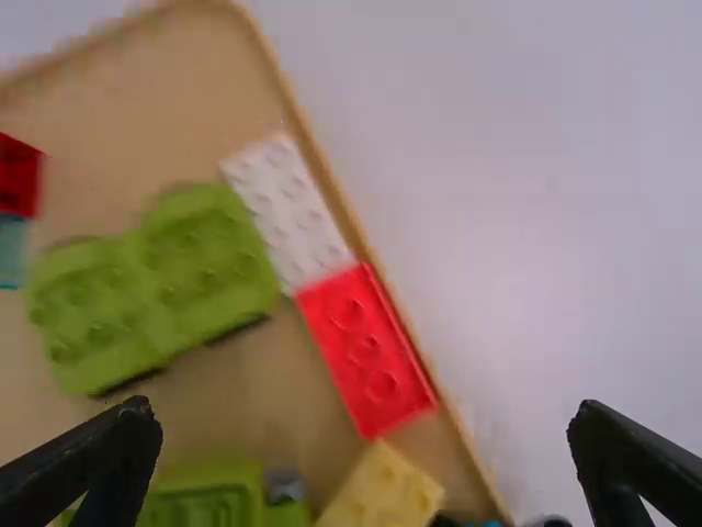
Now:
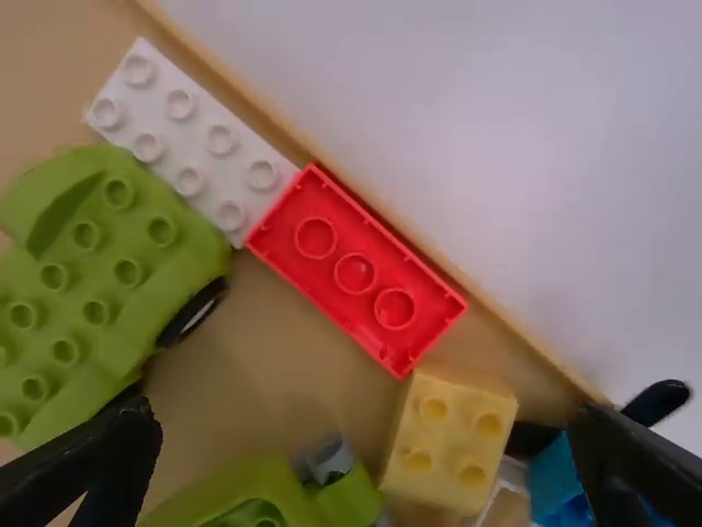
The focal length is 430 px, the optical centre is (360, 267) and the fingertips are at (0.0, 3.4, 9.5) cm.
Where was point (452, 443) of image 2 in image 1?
[387, 507]
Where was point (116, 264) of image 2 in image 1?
[199, 271]
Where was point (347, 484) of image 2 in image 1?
[289, 512]
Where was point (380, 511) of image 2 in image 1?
out of view
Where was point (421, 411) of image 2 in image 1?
[372, 472]
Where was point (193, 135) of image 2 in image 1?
[293, 209]
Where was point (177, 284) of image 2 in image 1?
[236, 304]
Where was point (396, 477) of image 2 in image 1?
[333, 517]
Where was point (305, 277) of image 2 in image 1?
[327, 337]
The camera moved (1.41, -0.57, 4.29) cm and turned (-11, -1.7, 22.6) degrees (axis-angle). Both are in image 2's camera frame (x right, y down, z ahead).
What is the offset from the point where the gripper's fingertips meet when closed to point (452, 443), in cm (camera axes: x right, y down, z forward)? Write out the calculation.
Same point in image 1: (387, 507)
Lens distortion: small
Corrected for the turn = (387, 507) rotated by (11, 1.7, -22.6) degrees = (465, 383)
Parallax in y = 383 − 443 = -60 px
Pixels from centre = 383 − 267 = 116 px
Depth = (focal length × move down − pixels from centre × move ahead) ÷ parallax = (430 × (-0.57) − 116 × 4.29) ÷ (-60) = (-245.1 − 497.64) ÷ (-60) = -742.74 ÷ (-60) = 12.4 cm
Right of the camera = (x − centre x) × depth ÷ focal length = (452 − 360) × 12.4 ÷ 430 = 2.7 cm
Down from the camera = (y − centre y) × depth ÷ focal length = (443 − 267) × 12.4 ÷ 430 = 5.1 cm
Offset = (right, down, depth) − fingertips = (2.7, 5.1, 12.4) − (0.0, 3.4, 9.5) = (2.7, 1.7, 2.9) cm
Would the fingertips close on that exact spot? no
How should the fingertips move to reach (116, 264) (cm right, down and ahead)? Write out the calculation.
Same point in image 1: (199, 271)
Lens distortion: small
Corrected for the turn = (199, 271) rotated by (11, 1.7, -22.6) degrees = (210, 249)
Parallax in x = 210 − 116 = 94 px
Pixels from centre = 210 − 360 = -150 px
Depth = (focal length × move right − pixels from centre × move ahead) ÷ parallax = (430 × 1.41 − (-150) × 4.29) ÷ 94 = (606.3 − (-643.5)) ÷ 94 = 1249.8 ÷ 94 = 13.3 cm
Right of the camera = (x − centre x) × depth ÷ focal length = (116 − 360) × 13.3 ÷ 430 = -7.5 cm
Down from the camera = (y − centre y) × depth ÷ focal length = (264 − 267) × 13.3 ÷ 430 = -0.1 cm
Offset = (right, down, depth) − fingertips = (-7.5, -0.1, 13.3) − (0.0, 3.4, 9.5) = (-7.5, -3.5, 3.8) cm
Would the fingertips close on that exact spot? no
